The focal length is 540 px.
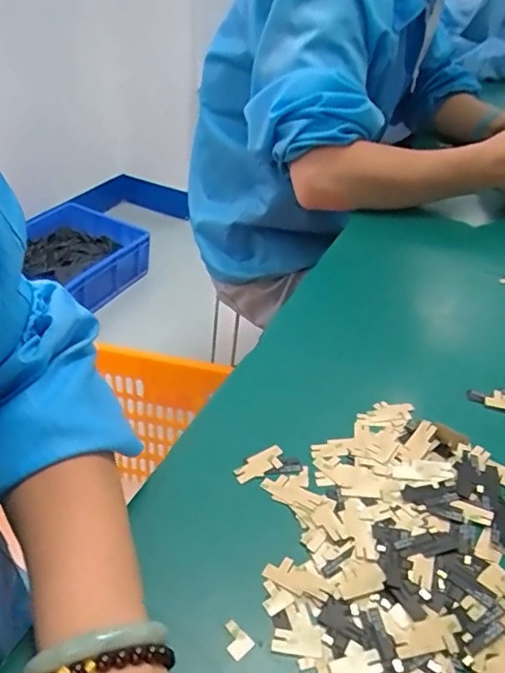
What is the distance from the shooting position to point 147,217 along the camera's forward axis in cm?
218.8

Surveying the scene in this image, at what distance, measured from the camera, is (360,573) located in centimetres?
32.1

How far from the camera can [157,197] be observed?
7.144 feet

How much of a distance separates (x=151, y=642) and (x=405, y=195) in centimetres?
63.5

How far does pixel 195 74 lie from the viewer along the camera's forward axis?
2.19 m

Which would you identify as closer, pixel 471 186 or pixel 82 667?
pixel 82 667

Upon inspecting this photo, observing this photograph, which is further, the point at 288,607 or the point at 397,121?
the point at 397,121

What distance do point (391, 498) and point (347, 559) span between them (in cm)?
5.8

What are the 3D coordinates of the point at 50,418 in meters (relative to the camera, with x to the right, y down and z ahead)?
(-0.114, 0.046, 0.307)

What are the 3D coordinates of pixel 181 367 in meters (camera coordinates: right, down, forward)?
(-0.127, 0.056, 0.966)

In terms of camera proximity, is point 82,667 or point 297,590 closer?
point 82,667

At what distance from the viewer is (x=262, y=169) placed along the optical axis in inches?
32.99

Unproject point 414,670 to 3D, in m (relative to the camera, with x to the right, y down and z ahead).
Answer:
(0.085, 0.174, 0.282)

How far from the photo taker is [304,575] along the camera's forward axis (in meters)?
0.32

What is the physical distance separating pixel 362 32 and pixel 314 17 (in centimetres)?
6.6

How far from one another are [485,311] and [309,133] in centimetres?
33.5

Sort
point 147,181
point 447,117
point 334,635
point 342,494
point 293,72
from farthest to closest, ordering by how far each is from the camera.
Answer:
point 147,181
point 447,117
point 293,72
point 342,494
point 334,635

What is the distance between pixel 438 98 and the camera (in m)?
1.04

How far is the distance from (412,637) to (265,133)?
2.078ft

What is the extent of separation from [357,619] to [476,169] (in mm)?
590

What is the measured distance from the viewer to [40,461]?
29.7 cm

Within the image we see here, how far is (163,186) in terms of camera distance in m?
2.12

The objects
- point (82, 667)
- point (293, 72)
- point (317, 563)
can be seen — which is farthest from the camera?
point (293, 72)
